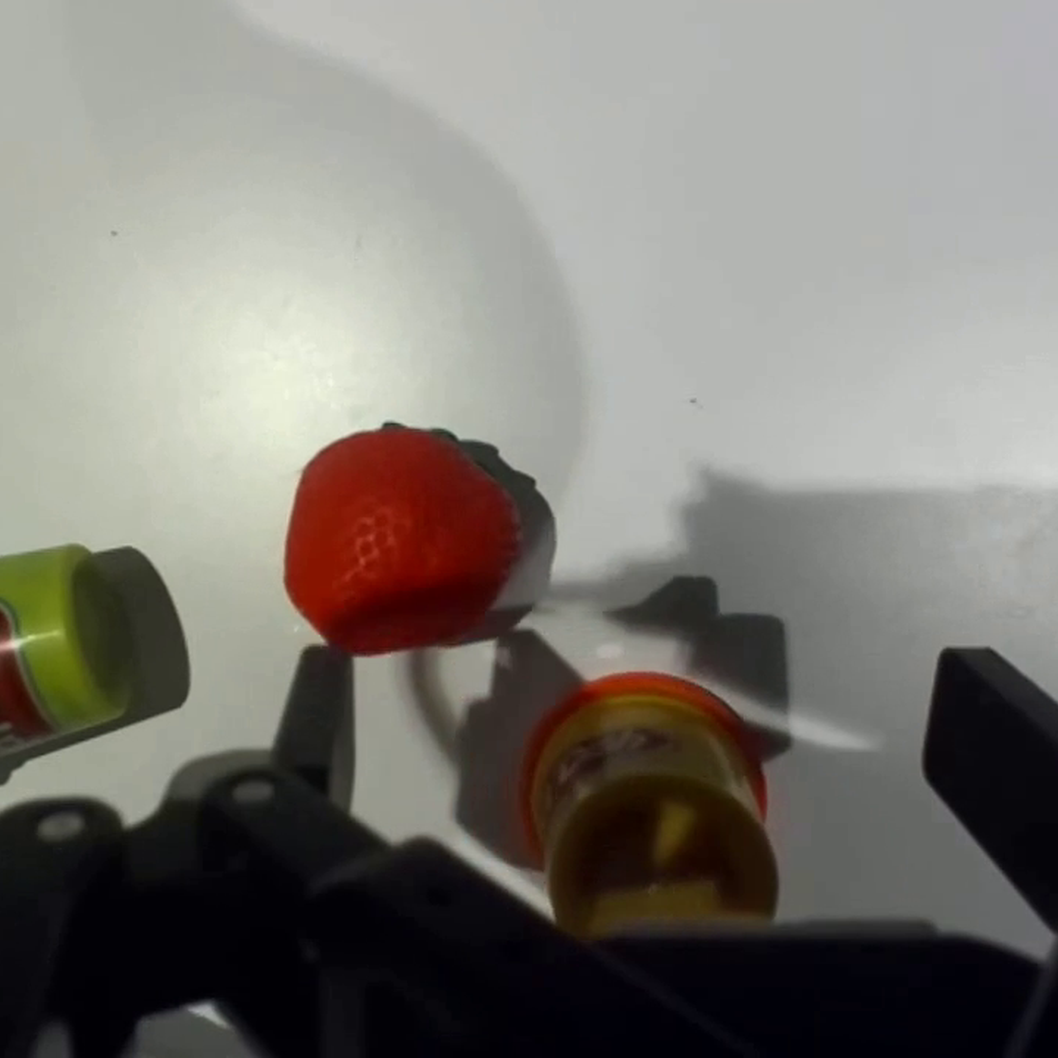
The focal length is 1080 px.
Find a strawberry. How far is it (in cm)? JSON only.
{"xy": [394, 535], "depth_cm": 19.2}
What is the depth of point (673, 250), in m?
0.225
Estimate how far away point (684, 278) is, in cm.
22.5
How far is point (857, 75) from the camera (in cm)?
21.7
